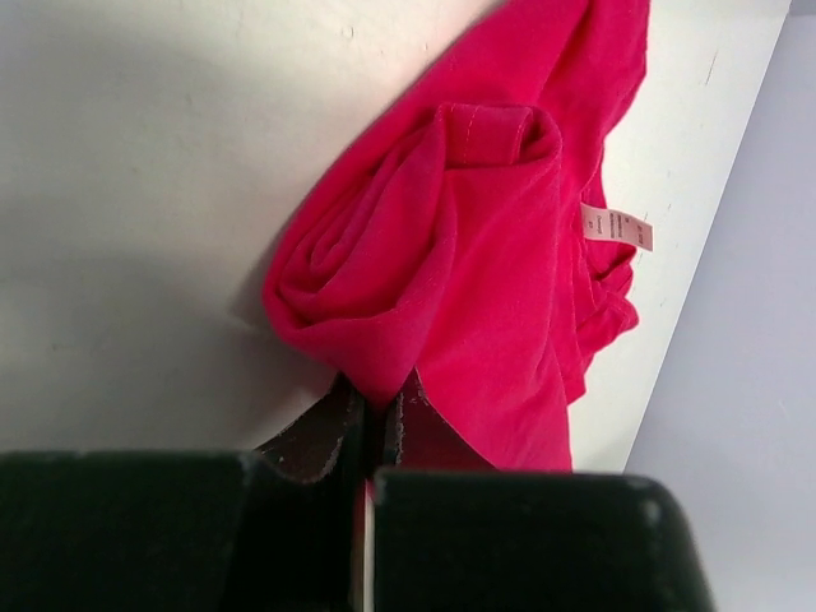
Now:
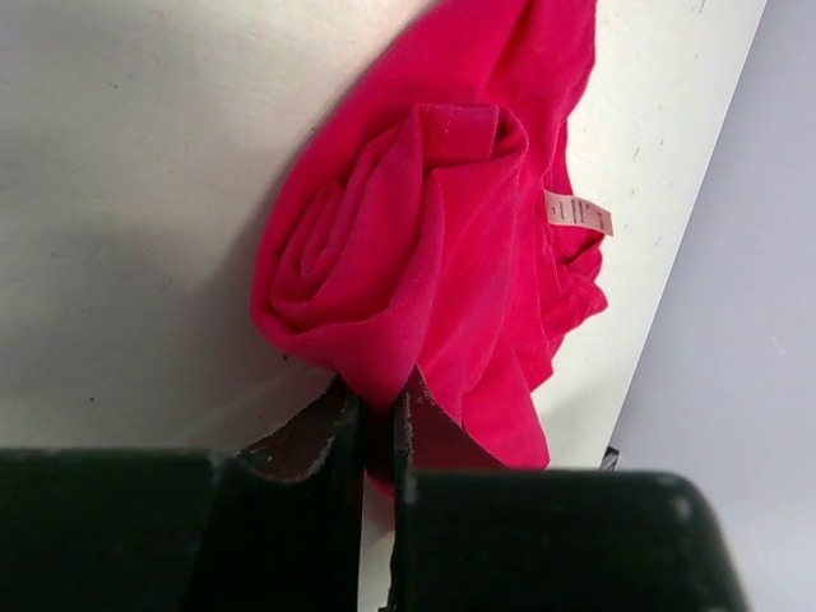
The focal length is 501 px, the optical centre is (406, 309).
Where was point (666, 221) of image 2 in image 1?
[672, 278]
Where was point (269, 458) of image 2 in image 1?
on the gripper
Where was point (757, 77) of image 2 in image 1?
[759, 139]
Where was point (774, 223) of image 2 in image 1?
[779, 282]
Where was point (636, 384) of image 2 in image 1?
[641, 440]
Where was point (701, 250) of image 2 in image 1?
[706, 306]
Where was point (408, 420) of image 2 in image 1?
on the gripper
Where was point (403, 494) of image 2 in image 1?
on the gripper
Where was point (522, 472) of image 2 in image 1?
on the gripper
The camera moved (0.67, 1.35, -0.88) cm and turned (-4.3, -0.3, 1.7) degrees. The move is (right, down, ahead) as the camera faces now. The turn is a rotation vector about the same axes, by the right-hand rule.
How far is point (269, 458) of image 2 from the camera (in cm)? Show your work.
Match in image 1: it moves with the camera, so can't triangulate
Depth by eye ≈ 7.4 cm
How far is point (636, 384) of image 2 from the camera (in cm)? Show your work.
Match in image 1: (641, 440)
Lens distortion: small
With the camera's turn undone = (641, 440) rotated by (4.3, 0.3, -1.7) degrees = (644, 394)
Parallax in y = 394 - 384 = 10 px
Pixels from centre = 394 - 309 = 85 px
Depth = (focal length · move down - pixels from centre · move ahead) / parallax = (501 · 1.35 - 85 · (-0.88)) / 10 = (676.35 - (-74.8)) / 10 = 751.15 / 10 = 75.1 cm
